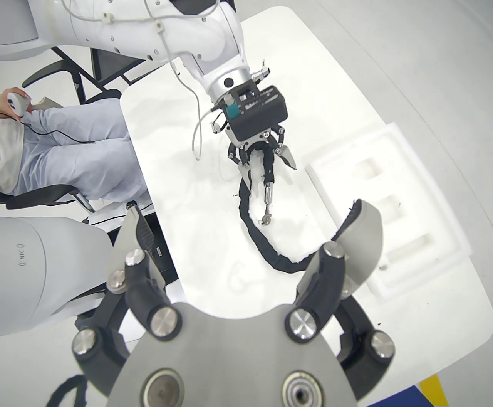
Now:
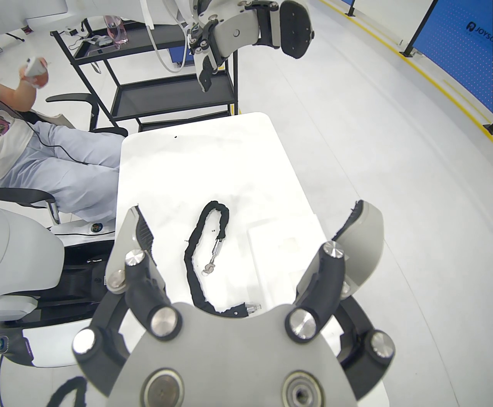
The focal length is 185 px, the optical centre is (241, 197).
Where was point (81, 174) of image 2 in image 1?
[93, 155]
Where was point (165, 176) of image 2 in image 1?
[184, 127]
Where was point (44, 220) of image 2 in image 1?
[78, 213]
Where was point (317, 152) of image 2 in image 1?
[344, 57]
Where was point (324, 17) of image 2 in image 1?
out of view
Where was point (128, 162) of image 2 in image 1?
[137, 125]
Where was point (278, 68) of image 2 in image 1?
out of view
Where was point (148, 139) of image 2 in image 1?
[147, 89]
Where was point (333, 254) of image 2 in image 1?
on the gripper
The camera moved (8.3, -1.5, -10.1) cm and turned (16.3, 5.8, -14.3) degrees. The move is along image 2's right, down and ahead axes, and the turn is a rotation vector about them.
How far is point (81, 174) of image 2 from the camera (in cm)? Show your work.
Match in image 1: (93, 155)
Lens distortion: too large to triangulate
Depth ≈ 69.2 cm
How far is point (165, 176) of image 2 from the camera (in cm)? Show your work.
Match in image 1: (184, 127)
Lens distortion: small
With the camera's turn undone = (184, 127) rotated by (-16.3, -5.8, 14.3) degrees = (180, 168)
Parallax in x = 180 - 165 = 15 px
Pixels from centre = 180 - 241 = -61 px
Depth = (focal length · move right - pixels from centre · move ahead) / parallax = (185 · 8.3 - (-61) · (-10.1)) / 15 = (1535.5 - 616.1) / 15 = 919.4 / 15 = 61.3 cm
